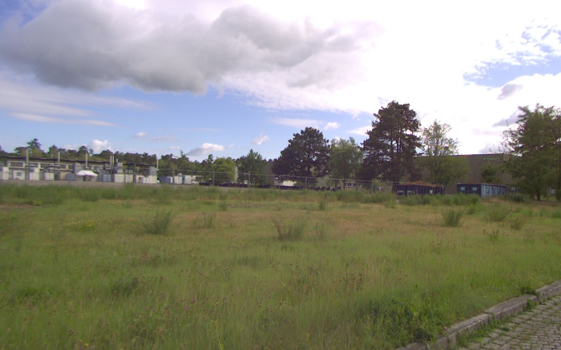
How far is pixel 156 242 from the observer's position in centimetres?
805

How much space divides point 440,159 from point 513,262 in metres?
72.4

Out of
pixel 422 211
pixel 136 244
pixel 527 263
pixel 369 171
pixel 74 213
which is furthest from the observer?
pixel 369 171

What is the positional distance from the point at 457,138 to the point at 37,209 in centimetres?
7204

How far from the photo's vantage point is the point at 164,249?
6.59m

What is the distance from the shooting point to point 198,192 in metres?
26.0

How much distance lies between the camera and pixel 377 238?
9725mm

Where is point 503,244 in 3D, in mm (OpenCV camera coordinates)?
(5577, 1655, 9324)

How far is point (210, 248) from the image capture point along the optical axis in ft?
26.0

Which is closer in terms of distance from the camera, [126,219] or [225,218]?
[126,219]

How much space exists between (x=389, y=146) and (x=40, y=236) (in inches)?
2845

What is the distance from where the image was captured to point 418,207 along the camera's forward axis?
24247 millimetres

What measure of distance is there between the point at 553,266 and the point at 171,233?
824 centimetres

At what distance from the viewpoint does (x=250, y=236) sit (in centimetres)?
997

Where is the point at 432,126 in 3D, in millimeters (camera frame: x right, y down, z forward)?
(31892, -9737, 79329)

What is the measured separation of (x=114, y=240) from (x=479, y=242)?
861cm

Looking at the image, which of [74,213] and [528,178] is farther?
[528,178]

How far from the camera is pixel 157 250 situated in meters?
7.11

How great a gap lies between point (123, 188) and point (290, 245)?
746 inches

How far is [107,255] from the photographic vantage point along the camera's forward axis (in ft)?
21.9

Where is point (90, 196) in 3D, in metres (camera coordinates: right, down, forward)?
(-9.00, 0.99, 18.40)

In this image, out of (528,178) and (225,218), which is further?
(528,178)

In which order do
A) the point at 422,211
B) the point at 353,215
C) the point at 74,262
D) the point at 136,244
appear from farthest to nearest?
the point at 422,211 → the point at 353,215 → the point at 136,244 → the point at 74,262
